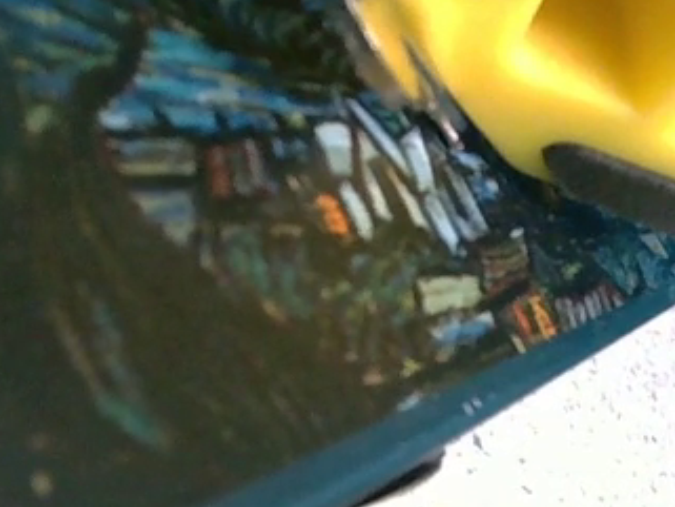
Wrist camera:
* **camera depth of pixel (501, 146) (centimeters):** 6.6
* **farther of pixel (497, 442) and pixel (604, 402):** pixel (604, 402)
* **more distant of pixel (642, 396) / pixel (432, 493):** pixel (642, 396)
